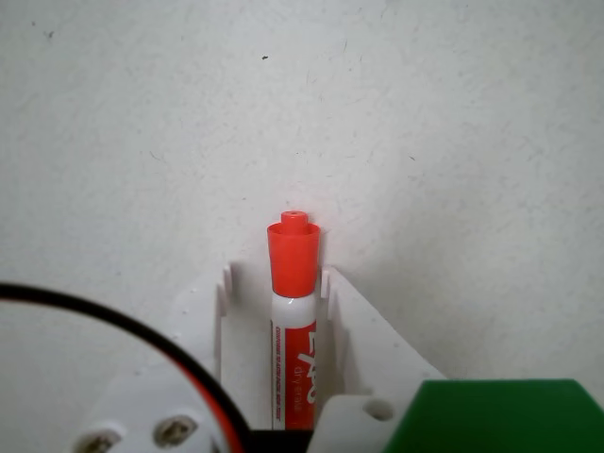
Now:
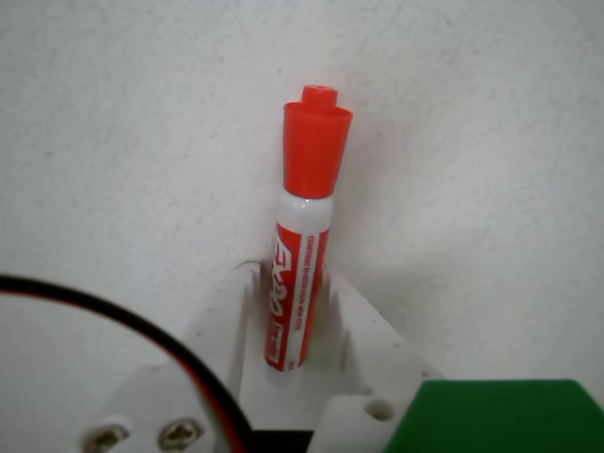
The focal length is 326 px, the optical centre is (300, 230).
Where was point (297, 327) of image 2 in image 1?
hidden
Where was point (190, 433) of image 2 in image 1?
on the gripper
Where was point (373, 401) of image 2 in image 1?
on the gripper
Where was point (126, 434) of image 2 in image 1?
on the gripper
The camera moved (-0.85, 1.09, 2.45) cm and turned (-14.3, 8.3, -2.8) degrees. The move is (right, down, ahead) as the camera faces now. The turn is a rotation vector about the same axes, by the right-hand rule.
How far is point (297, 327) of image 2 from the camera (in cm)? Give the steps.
In image 1: hidden, so can't triangulate
Estimated depth ≈ 12.2 cm
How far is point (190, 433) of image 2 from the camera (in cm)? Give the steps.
In image 1: it moves with the camera, so can't triangulate
Estimated depth ≈ 6.2 cm
